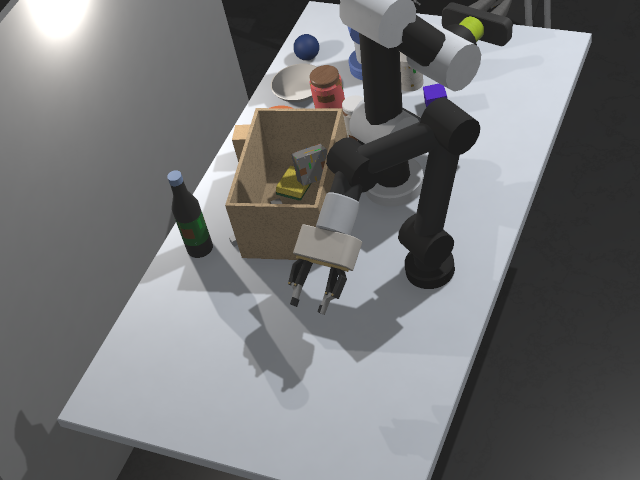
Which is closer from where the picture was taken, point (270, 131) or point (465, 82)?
point (465, 82)

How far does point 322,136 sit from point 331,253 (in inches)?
18.63

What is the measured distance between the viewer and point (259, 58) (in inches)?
172.59

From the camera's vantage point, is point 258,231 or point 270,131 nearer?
point 258,231

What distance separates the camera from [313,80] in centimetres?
275.7

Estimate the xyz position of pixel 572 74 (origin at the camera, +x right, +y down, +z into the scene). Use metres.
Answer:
(0.604, -0.396, 2.828)

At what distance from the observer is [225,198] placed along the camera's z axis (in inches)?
107.76

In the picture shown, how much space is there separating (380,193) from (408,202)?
0.219 ft

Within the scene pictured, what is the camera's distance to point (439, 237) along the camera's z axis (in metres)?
2.368

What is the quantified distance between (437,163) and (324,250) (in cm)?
27.6

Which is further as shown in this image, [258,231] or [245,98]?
[245,98]

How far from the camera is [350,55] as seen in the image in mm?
2955

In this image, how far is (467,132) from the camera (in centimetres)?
222.7

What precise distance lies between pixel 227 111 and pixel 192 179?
25.9 centimetres

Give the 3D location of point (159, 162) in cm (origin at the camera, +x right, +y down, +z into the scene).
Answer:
(-43.0, -20.8, 316.7)

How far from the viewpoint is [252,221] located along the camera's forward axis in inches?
98.56

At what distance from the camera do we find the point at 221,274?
258.2 centimetres
